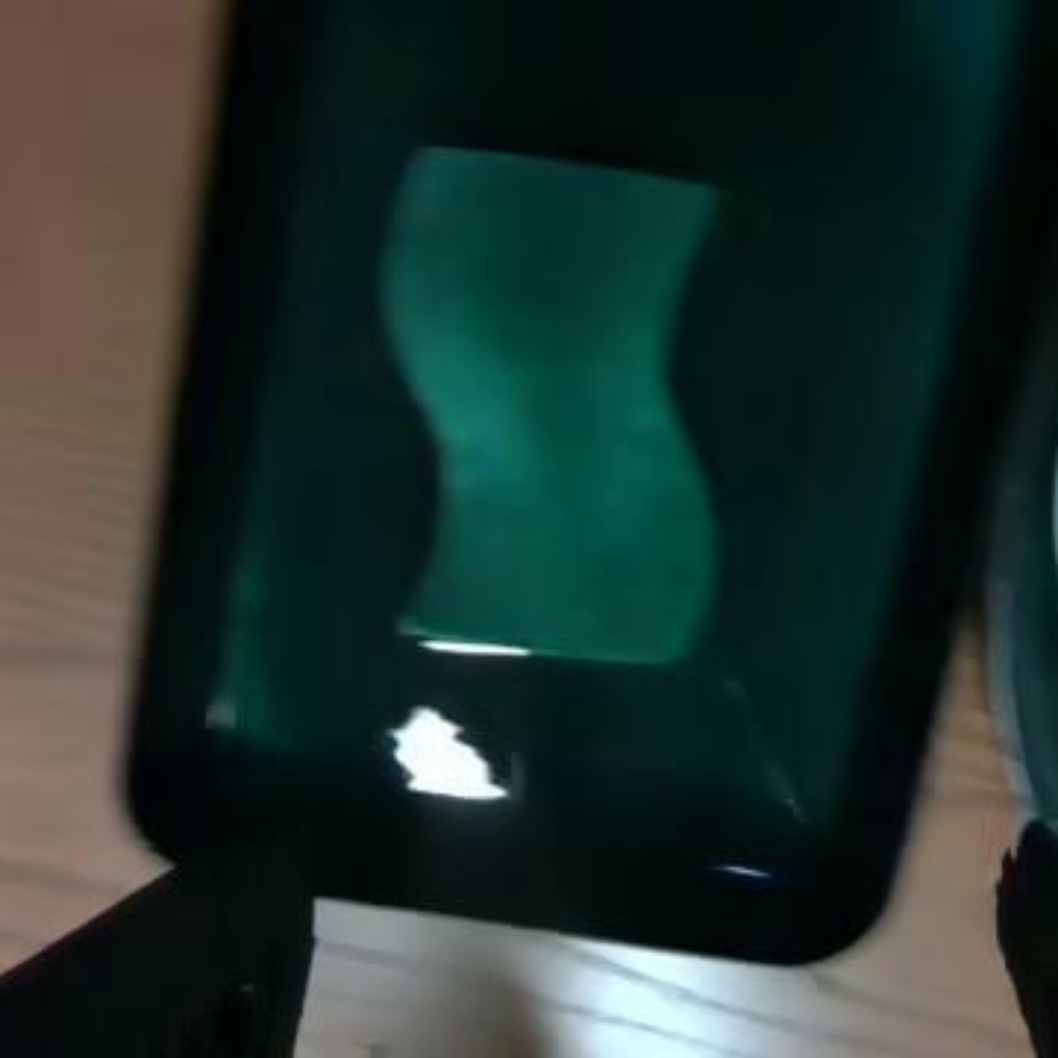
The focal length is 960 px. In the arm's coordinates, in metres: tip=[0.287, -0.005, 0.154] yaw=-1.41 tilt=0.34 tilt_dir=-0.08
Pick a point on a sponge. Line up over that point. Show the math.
Sponge: at (551, 412)
Going straight down, the gripper lands at: (605, 583)
Error right in the picture: about -0.014 m
Error up in the picture: about 0.045 m
Picture right, in the arm's axes = (cos(yaw), sin(yaw)) = (cos(-1.41), sin(-1.41)) = (0.160, -0.987)
Picture up, in the arm's axes = (-sin(yaw), cos(yaw)) = (0.987, 0.160)
Move = error right * picture right + error up * picture up = -0.014 * (0.160, -0.987) + 0.045 * (0.987, 0.160) = (0.042, 0.021) m
Goal = tip + move = (0.287, -0.005) + (0.042, 0.021) = (0.329, 0.016) m
Length of the move = sqrt(0.042^2 + 0.021^2) = 0.047 m
Lined up before moving (within 0.02 m)? 0.047 >= 0.02, so no
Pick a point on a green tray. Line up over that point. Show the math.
Green tray: at (891, 589)
Going straight down, the gripper lands at: (605, 583)
Error right in the picture: about 0.079 m
Error up in the picture: about -0.002 m
Picture right, in the arm's axes = (cos(yaw), sin(yaw)) = (cos(-1.41), sin(-1.41)) = (0.160, -0.987)
Picture up, in the arm's axes = (-sin(yaw), cos(yaw)) = (0.987, 0.160)
Move = error right * picture right + error up * picture up = 0.079 * (0.160, -0.987) + (-0.002) * (0.987, 0.160) = (0.011, -0.078) m
Goal = tip + move = (0.287, -0.005) + (0.011, -0.078) = (0.298, -0.083) m
Length of the move = sqrt(0.011^2 + (-0.078)^2) = 0.079 m
Lined up before moving (within 0.02 m)? 0.079 >= 0.02, so no
